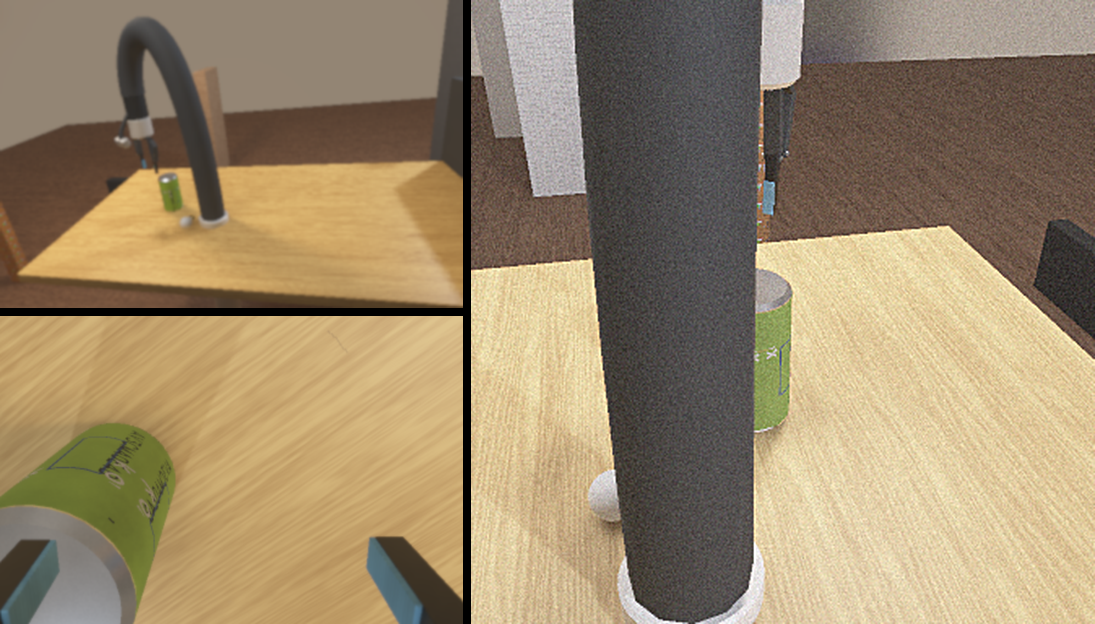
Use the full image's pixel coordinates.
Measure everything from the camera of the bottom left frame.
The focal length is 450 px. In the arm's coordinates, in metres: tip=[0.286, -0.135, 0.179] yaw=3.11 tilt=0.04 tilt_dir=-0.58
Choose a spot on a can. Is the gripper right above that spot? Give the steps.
Can: pixel (95, 541)
Where the gripper would land: (221, 430)
Gap right in the image: about -0.038 m
Gap up in the image: about -0.005 m
Image right, in the arm's axes = (cos(yaw), sin(yaw)) = (cos(3.11), sin(3.11)) = (-1.000, 0.032)
Image up, in the arm's axes = (-sin(yaw), cos(yaw)) = (-0.032, -1.000)
Move = gap right * image right + gap up * image up = -0.038 * (-1.000, 0.032) + (-0.005) * (-0.032, -1.000) = (0.038, 0.004) m
Goal = tip + move = (0.286, -0.135) + (0.038, 0.004) = (0.324, -0.131) m
Distance to move = sqrt(0.038^2 + 0.004^2) = 0.038 m
Lined up (within 0.02 m)? 0.038 >= 0.02, so no
